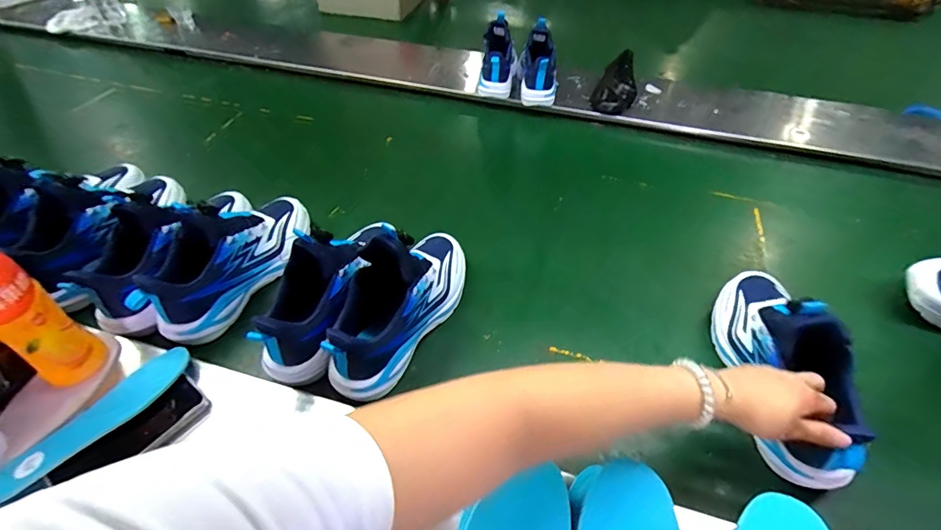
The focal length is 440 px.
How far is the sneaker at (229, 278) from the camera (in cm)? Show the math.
Opposite edges: (294, 198), (160, 335)
Physical span parallel to the image plane: about 28.1 cm
Span in pixels = sqrt((294 - 160)^2 + (335 - 198)^2) = 192 px
Distance = focal length * physical span / span in pixels = 440 * 28.1 / 192 = 64.4 cm
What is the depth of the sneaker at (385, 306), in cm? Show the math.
Opposite edges: (432, 233), (359, 402)
Physical span parallel to the image plane: about 24.0 cm
Span in pixels = sqrt((432 - 359)^2 + (402 - 233)^2) = 184 px
Distance = focal length * physical span / span in pixels = 440 * 24.0 / 184 = 57.4 cm
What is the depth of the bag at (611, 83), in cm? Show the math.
Opposite edges: (631, 50), (596, 112)
Physical span parallel to the image plane: about 16.7 cm
Span in pixels = sqrt((631 - 596)^2 + (112 - 50)^2) = 71 px
Distance = focal length * physical span / span in pixels = 440 * 16.7 / 71 = 103.5 cm
